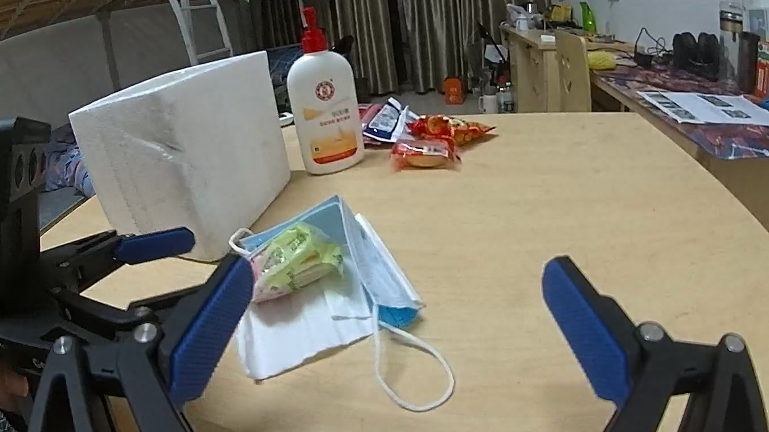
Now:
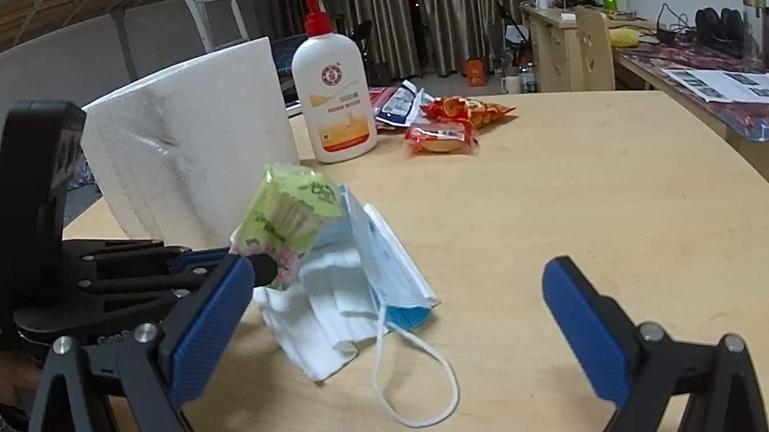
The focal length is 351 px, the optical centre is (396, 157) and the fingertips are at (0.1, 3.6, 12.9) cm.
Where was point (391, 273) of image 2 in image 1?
[381, 276]
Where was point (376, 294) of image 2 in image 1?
[368, 295]
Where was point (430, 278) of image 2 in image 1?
[417, 281]
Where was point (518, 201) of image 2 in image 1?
[498, 213]
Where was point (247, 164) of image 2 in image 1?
[244, 173]
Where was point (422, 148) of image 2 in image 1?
[408, 163]
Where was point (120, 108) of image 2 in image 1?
[125, 112]
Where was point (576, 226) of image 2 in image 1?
[553, 235]
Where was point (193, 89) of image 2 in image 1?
[197, 97]
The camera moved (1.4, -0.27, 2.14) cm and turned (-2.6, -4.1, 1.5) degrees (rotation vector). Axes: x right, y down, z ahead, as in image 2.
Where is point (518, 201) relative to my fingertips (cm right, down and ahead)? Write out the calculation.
Same point in image 1: (498, 213)
Lens distortion: small
With the camera's turn undone = (498, 213) rotated by (2.6, 4.1, -1.5) degrees = (526, 195)
Disparity in x = 526 - 518 = 8 px, too small to triangulate
Depth ~ 27.9 cm
Right of the camera ~ 10.1 cm
Down from the camera ~ 3.7 cm
From the fingertips = (right, down, depth) - fingertips = (10.1, 3.7, 27.9) - (0.1, 3.6, 12.9) = (10.0, 0.1, 15.0) cm
Between the fingers? no
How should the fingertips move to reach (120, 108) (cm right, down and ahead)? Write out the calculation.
Same point in image 1: (125, 112)
Lens distortion: too large to triangulate
Depth ~ 21.1 cm
Right of the camera ~ -21.9 cm
Down from the camera ~ -3.9 cm
From the fingertips = (right, down, depth) - fingertips = (-21.9, -3.9, 21.1) - (0.1, 3.6, 12.9) = (-22.0, -7.5, 8.2) cm
Between the fingers? no
